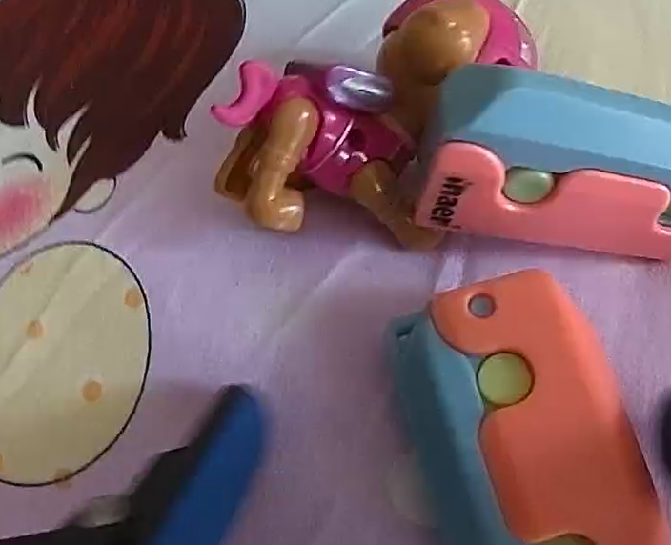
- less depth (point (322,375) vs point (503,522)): Point (503,522)
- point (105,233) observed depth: 5.9 inches
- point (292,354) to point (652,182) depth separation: 1.0 inches
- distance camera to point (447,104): 4.2 inches
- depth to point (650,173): 4.1 inches
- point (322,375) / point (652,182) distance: 3.2 inches
